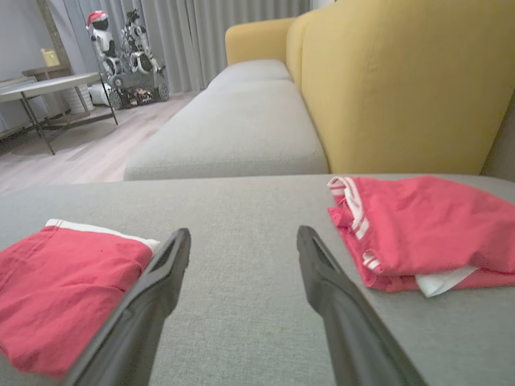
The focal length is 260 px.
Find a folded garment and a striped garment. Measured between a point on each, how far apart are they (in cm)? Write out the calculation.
Folded garment: pixel (51, 283), depth ≈ 25.6 cm
Striped garment: pixel (433, 230), depth ≈ 28.0 cm
Difference across the image ≈ 39.6 cm
Depth difference = 28.0 - 25.6 = 2.4 cm
Distance = √(difference across the image² + depth difference²) = √(39.6² + 2.4²) = 39.7 cm
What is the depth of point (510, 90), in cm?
46.2
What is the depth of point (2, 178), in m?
1.662
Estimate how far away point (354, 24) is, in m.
0.513
